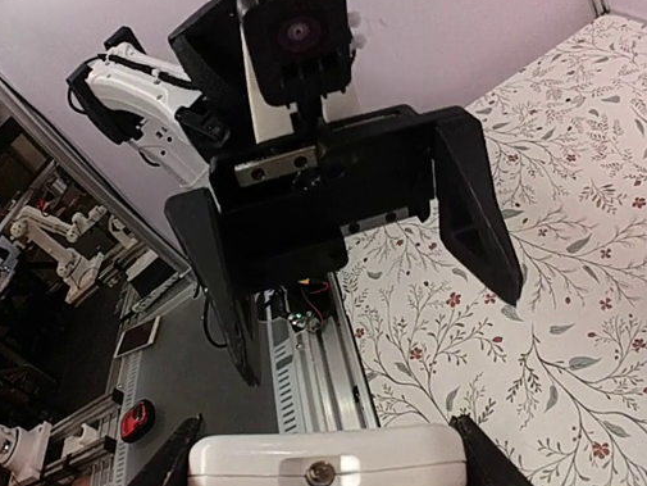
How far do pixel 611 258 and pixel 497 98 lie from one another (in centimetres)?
40.2

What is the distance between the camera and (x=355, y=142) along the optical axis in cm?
17.9

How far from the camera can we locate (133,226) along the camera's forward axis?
79.3cm

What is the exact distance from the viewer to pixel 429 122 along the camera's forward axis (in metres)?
0.18

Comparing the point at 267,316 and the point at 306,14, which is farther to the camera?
the point at 267,316

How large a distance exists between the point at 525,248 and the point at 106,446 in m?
0.76

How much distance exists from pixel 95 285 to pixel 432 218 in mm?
1131

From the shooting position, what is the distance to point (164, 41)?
0.63 metres

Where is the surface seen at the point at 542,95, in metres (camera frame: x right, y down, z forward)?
(0.359, -0.236, 0.625)

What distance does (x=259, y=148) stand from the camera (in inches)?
7.60

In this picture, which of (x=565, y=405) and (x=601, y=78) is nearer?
(x=565, y=405)

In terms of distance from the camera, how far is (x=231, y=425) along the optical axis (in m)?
0.57

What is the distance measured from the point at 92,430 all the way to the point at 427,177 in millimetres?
828

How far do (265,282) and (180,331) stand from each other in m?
0.67

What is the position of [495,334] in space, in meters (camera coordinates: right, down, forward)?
(0.181, 0.098, 0.435)

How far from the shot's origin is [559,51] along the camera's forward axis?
2.196 feet

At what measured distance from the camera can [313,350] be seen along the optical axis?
579 millimetres

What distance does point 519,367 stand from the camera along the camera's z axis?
15.47 inches

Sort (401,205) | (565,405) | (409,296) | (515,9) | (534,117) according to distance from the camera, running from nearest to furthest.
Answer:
(401,205)
(565,405)
(409,296)
(534,117)
(515,9)

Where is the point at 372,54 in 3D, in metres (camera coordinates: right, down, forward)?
(0.085, -0.324, 0.706)

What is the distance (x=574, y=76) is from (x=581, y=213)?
0.30 metres

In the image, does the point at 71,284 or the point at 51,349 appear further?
the point at 51,349

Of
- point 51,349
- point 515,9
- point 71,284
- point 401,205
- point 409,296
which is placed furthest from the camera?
point 51,349
